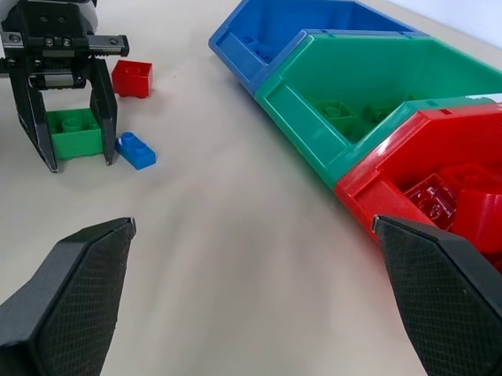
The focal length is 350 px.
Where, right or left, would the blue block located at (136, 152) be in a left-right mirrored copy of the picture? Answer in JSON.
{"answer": "right"}
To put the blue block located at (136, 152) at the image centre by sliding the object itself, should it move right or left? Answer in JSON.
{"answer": "right"}
